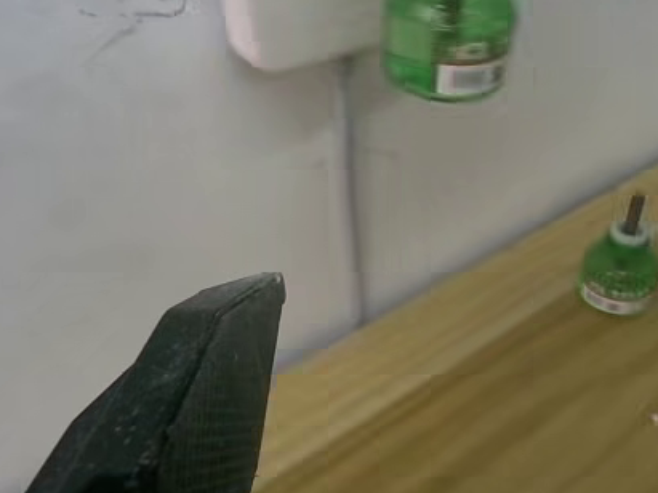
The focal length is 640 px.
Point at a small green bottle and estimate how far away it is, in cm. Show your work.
Location: (621, 271)
Opposite edges: (610, 314), (640, 195)
Size in the image = √((640 − 610)² + (314 − 195)²) = 123 px
Real size ≈ 6.9 cm
Depth = focal length × real size ÷ size in the image = 640 × 6.9 ÷ 123 = 35.9 cm
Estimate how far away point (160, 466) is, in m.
0.060
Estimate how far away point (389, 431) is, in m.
0.307
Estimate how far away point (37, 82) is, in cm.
20.5
